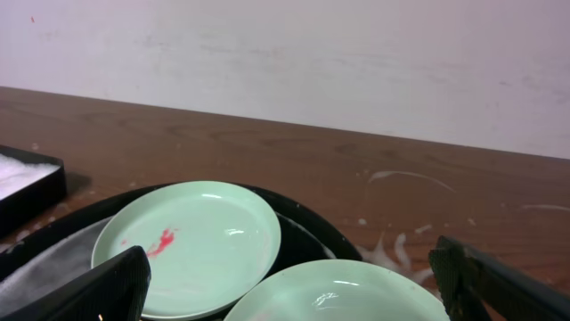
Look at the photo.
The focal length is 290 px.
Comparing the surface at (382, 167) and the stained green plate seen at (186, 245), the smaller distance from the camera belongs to the stained green plate seen at (186, 245).
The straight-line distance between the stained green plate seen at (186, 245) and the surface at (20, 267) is 151mm.
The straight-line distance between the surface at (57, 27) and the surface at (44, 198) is 479mm.
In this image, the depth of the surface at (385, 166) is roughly 500mm.
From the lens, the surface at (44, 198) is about 349mm away.
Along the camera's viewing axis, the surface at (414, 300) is 242mm out.
